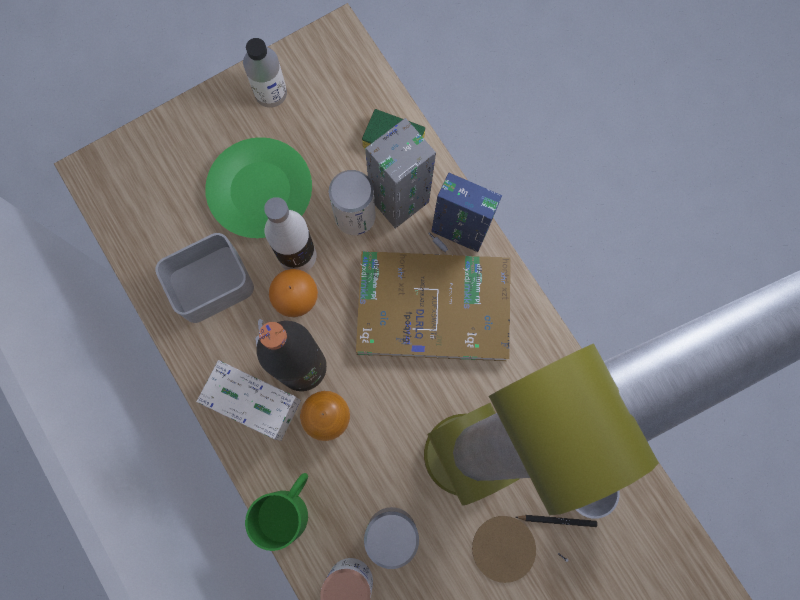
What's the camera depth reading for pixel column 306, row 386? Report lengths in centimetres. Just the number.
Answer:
111.0
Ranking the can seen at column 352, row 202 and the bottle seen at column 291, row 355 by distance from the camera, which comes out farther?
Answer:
can
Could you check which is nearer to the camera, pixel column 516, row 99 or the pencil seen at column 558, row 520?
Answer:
pencil seen at column 558, row 520
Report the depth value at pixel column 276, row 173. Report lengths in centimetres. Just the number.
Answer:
123.1
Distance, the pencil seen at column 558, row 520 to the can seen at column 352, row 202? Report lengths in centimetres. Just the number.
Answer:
55.7
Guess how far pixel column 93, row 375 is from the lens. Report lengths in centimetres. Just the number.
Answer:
117.6
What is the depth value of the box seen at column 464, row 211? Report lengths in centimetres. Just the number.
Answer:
106.2
